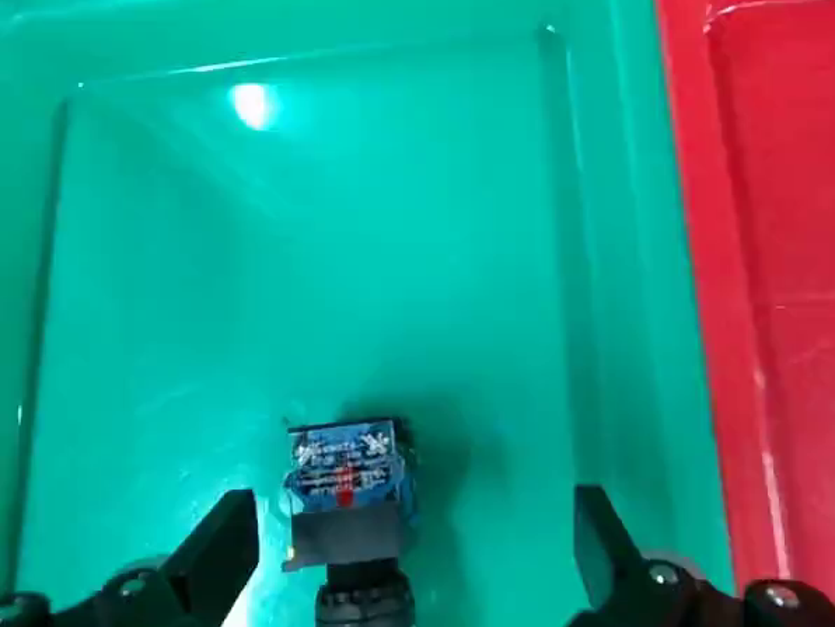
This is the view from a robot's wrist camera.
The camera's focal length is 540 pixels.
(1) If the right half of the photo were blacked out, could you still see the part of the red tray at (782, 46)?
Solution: No.
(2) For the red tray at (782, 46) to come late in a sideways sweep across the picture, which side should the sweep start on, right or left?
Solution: Left.
